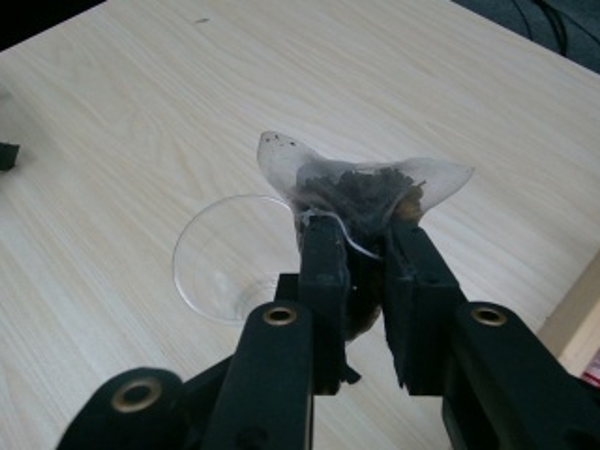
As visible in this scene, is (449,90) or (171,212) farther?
(449,90)

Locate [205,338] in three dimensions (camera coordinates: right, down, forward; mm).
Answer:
(-63, 76, 279)

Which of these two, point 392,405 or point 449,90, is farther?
point 449,90

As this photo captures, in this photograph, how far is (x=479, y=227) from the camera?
1.005ft

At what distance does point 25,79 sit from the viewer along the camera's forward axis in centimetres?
42.2

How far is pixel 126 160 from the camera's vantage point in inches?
14.22

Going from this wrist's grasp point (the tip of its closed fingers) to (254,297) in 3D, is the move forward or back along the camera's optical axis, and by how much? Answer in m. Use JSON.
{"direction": "forward", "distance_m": 0.176}

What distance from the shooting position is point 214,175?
1.138 feet

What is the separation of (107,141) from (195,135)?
0.257 ft

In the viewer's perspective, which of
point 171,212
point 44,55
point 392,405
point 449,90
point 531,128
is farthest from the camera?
point 44,55

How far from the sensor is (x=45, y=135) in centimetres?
38.1

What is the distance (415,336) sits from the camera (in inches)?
3.00

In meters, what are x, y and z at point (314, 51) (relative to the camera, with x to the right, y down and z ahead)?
(0.015, -0.179, 0.419)

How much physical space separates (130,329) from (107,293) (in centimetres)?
3.4

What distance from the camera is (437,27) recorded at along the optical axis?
430 millimetres

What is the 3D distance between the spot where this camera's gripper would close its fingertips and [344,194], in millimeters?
19

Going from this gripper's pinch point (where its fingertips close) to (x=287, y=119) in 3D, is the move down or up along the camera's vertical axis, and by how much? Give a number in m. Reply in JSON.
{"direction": "up", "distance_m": 0.103}

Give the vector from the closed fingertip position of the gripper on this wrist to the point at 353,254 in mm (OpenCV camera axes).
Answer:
(-2, 1, -8)

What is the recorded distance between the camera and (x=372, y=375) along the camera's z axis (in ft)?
0.847

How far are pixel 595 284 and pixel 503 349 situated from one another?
0.220 m

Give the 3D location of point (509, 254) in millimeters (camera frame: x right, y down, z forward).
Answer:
(156, 22, 294)

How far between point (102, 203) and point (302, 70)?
22.3 cm

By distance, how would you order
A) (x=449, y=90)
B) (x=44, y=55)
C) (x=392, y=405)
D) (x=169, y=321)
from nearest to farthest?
1. (x=392, y=405)
2. (x=169, y=321)
3. (x=449, y=90)
4. (x=44, y=55)

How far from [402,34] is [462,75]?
8.3 centimetres

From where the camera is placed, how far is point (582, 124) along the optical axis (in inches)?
13.85

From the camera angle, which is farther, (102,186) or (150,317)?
(102,186)

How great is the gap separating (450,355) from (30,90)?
47.3 cm
